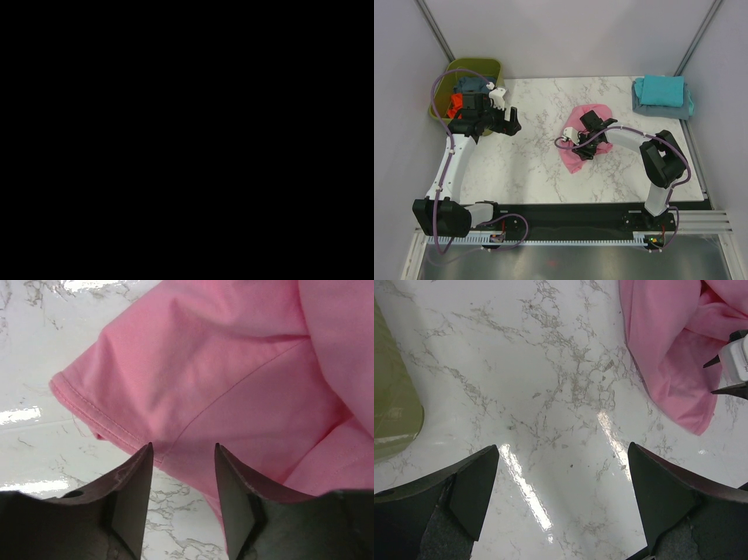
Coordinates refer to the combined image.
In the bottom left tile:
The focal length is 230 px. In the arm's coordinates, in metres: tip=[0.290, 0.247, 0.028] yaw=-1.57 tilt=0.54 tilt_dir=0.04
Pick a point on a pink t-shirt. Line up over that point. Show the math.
Pink t-shirt: pixel (234, 368)
Where the gripper would land: (183, 445)
Error right in the image ≈ 0.032 m
Error up in the image ≈ 0.053 m
Image right, in the arm's axes = (cos(yaw), sin(yaw)) = (cos(-1.57), sin(-1.57)) = (0.001, -1.000)
Image up, in the arm's axes = (-sin(yaw), cos(yaw)) = (1.000, 0.001)
Move = error right × image right + error up × image up = 0.032 × (0.001, -1.000) + 0.053 × (1.000, 0.001) = (0.053, -0.032) m
Goal = tip + move = (0.290, 0.247) + (0.053, -0.032) = (0.343, 0.215) m
Length of the move = √(0.053² + (-0.032)²) = 0.062 m
Lined up before moving (within 0.02 m)? 0.062 ≥ 0.02, so no
